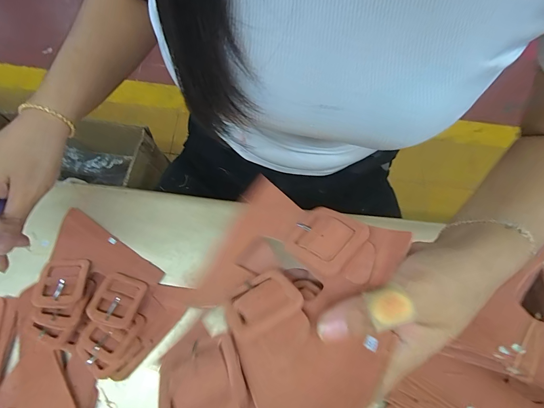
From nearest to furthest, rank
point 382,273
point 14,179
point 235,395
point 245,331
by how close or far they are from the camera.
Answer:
point 235,395 < point 245,331 < point 382,273 < point 14,179

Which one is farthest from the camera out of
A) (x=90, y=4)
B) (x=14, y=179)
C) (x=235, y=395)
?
(x=90, y=4)

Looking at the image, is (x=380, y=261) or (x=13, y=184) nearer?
(x=380, y=261)

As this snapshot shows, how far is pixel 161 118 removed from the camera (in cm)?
116.2

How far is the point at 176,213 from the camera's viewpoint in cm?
38.5

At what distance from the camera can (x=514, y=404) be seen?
28.5 cm

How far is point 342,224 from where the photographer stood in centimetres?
22.5

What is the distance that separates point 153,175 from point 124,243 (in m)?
0.372

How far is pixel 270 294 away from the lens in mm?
198

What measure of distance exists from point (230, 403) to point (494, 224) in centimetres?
20.2

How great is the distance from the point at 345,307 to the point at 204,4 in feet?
0.662

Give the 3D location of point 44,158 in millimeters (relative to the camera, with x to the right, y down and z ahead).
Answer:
(-194, -39, 253)

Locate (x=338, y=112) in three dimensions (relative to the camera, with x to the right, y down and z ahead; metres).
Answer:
(0.047, -0.065, 0.224)

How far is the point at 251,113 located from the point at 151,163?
0.521 m

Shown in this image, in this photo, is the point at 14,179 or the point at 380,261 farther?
the point at 14,179

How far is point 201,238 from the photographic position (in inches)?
14.73

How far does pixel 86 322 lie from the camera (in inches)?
12.83

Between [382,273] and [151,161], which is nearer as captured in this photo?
[382,273]

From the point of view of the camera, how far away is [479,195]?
28.1cm

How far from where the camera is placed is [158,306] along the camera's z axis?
1.111 ft

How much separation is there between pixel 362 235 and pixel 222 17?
16.9 cm

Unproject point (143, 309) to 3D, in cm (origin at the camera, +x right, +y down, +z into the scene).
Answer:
(-14.2, 11.6, 33.2)

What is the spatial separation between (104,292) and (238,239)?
0.154m
